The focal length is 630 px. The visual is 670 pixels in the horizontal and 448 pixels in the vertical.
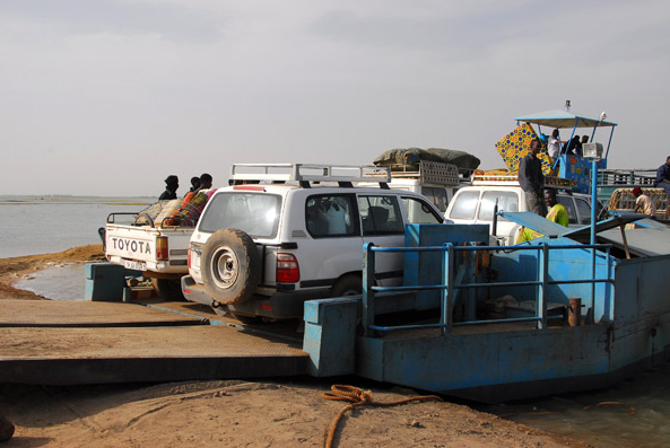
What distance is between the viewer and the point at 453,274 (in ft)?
22.5

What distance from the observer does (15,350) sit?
5180 millimetres

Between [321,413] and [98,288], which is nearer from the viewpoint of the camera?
[321,413]

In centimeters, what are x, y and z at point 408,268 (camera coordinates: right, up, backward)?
(83, -50, -710)

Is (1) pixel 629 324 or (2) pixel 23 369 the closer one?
(2) pixel 23 369

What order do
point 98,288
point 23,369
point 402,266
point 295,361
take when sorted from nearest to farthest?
point 23,369, point 295,361, point 402,266, point 98,288

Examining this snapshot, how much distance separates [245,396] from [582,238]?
17.5 feet

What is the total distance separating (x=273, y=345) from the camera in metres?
6.37

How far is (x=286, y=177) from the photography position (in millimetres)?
7016

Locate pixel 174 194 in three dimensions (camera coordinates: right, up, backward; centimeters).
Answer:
(-307, 56, -1202)

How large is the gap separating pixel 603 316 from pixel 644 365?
4.59ft

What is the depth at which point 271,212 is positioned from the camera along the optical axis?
6.71 meters

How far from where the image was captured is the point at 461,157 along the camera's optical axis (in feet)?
59.8

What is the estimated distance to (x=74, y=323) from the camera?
677cm

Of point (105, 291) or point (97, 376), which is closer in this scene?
point (97, 376)

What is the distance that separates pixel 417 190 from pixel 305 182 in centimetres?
707

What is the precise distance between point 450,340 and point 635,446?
1951 millimetres

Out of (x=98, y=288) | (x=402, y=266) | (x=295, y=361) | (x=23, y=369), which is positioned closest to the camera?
(x=23, y=369)

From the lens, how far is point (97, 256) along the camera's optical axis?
2246cm

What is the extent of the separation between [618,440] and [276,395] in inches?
131

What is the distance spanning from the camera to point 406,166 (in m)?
14.2

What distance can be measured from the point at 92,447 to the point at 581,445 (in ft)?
13.2

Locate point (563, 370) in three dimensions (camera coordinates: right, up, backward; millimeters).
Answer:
(2611, -1681, -7181)
